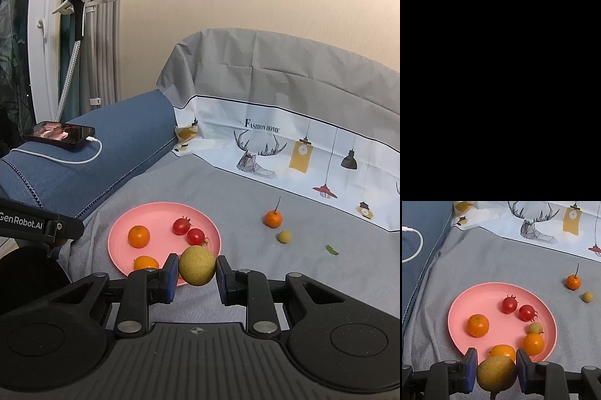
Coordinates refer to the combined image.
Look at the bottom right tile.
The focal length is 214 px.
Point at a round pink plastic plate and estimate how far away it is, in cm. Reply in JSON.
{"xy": [460, 310], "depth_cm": 39.8}
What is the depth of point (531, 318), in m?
0.415
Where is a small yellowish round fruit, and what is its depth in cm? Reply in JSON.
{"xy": [588, 297], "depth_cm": 49.0}
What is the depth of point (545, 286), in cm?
51.2
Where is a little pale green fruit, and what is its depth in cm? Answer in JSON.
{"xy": [535, 328], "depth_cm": 39.1}
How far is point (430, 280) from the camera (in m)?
0.414
